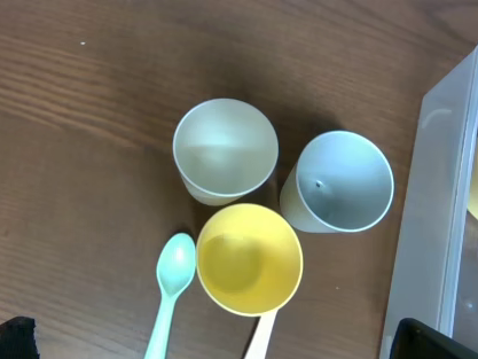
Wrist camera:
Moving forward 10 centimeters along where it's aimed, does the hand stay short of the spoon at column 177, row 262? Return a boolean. True
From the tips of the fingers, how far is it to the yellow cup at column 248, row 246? I estimate 24.3 centimeters.
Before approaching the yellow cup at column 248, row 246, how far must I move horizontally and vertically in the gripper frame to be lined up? You'd move 3.6 centimeters to the right and 10.7 centimeters down.
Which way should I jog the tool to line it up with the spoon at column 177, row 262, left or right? Confirmed: left.
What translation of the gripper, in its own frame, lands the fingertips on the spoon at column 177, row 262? The TCP reaches the spoon at column 177, row 262 after a tool-frame translation of 2.7 centimeters to the left, 11.5 centimeters down and 20.2 centimeters forward.
